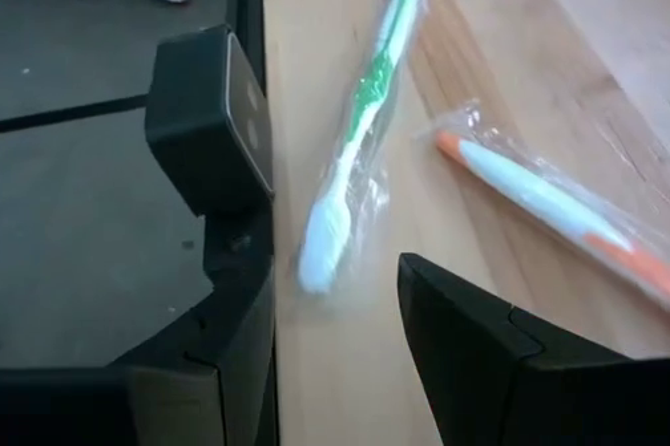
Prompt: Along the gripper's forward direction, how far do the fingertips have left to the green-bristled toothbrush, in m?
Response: approx. 0.040 m

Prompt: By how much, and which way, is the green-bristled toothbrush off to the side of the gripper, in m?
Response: left by 0.002 m

